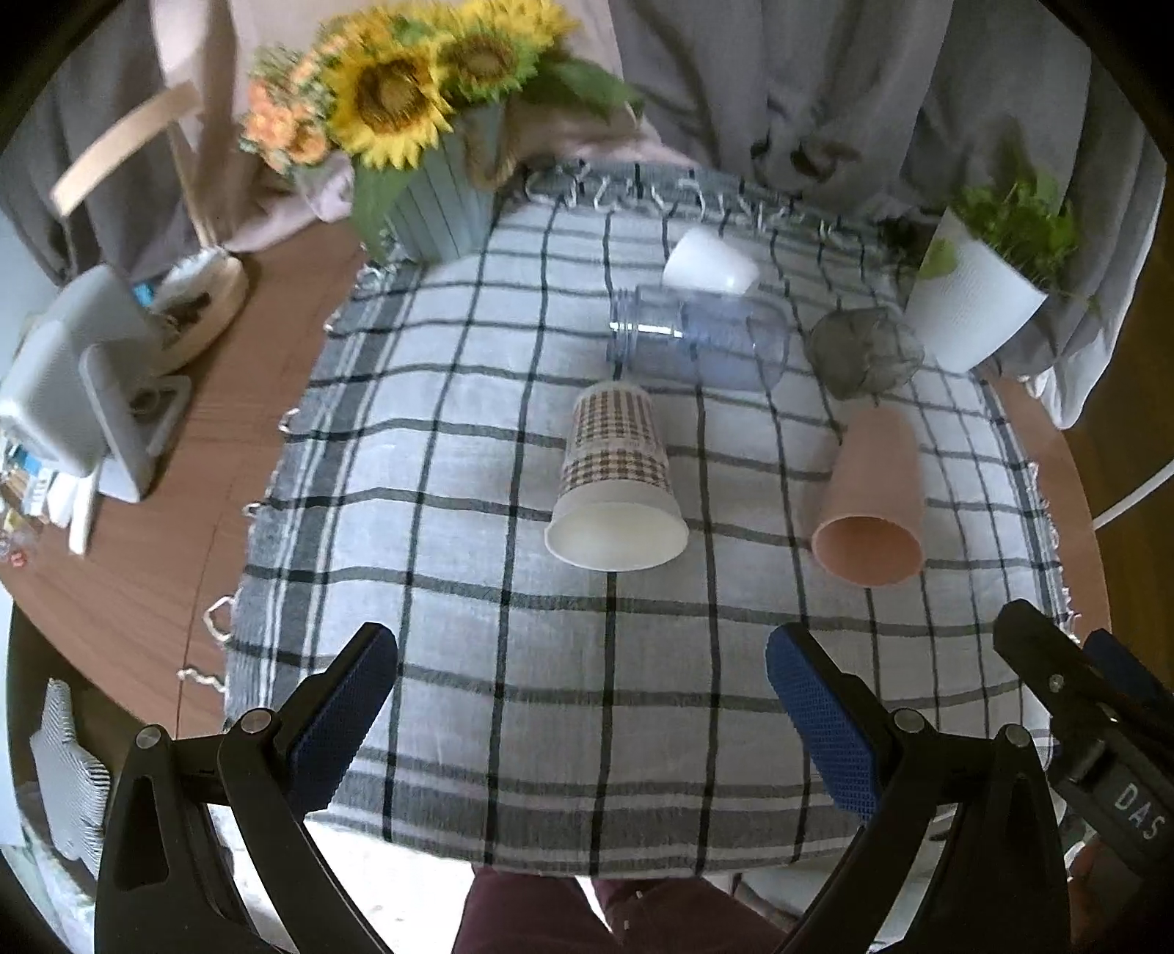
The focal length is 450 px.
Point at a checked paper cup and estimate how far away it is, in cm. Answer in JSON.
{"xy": [617, 478], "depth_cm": 21.1}
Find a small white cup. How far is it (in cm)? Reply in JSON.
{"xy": [709, 261], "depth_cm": 30.8}
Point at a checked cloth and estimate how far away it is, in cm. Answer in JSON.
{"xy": [470, 602], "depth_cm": 24.7}
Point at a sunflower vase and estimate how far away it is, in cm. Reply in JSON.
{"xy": [434, 191], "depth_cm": 29.9}
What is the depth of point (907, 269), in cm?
39.6
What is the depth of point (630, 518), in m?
0.213
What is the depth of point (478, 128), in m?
0.258
